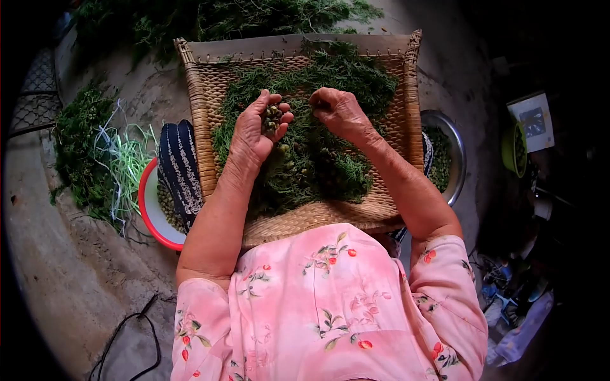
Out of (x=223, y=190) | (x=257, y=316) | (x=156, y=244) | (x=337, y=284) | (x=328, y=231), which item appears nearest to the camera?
(x=257, y=316)

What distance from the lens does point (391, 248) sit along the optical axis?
378 mm

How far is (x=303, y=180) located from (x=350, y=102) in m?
0.18

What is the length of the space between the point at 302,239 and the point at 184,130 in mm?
268

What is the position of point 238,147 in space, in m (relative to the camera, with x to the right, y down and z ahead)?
(-0.091, -0.061, 0.270)

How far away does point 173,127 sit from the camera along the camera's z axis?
280 mm

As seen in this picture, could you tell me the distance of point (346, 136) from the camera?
0.28 meters

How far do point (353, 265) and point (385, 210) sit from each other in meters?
0.18

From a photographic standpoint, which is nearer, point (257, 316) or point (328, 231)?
point (257, 316)

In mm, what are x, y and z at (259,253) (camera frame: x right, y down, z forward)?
(-63, 96, 281)

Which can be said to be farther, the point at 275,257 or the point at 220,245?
the point at 275,257

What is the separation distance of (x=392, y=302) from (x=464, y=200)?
112.7 cm

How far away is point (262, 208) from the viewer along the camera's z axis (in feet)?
1.27

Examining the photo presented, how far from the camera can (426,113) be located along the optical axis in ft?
2.00

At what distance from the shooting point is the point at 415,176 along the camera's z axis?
0.26m

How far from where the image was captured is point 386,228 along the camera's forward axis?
31.8cm

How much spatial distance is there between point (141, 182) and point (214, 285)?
62.6cm

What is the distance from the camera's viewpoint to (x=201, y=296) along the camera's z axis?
19.3 cm

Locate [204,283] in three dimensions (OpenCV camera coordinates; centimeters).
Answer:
(-12.5, 12.2, 21.0)

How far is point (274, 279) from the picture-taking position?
23.7cm

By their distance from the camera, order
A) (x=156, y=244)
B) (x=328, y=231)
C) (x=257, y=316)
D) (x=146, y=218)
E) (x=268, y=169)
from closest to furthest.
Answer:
(x=257, y=316)
(x=328, y=231)
(x=268, y=169)
(x=146, y=218)
(x=156, y=244)

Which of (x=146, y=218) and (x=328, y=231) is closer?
(x=328, y=231)

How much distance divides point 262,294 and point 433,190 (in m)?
0.28
